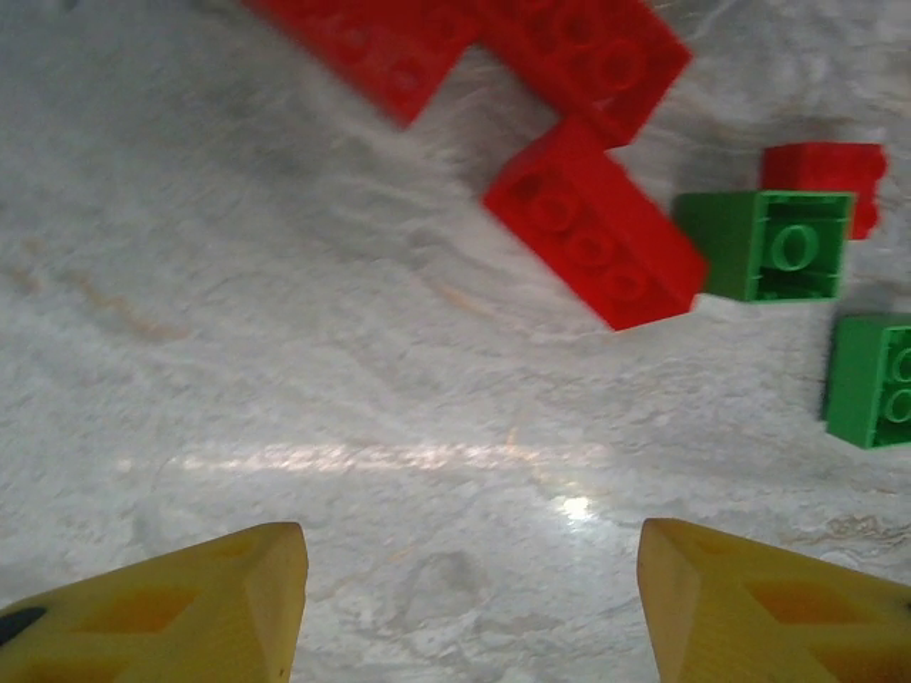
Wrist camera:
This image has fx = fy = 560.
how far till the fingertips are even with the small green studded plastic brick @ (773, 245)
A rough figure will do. Approx. 9 centimeters.
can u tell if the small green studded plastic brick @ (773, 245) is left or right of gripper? Right.
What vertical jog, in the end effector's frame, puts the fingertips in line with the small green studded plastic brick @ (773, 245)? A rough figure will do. 3 centimeters up.
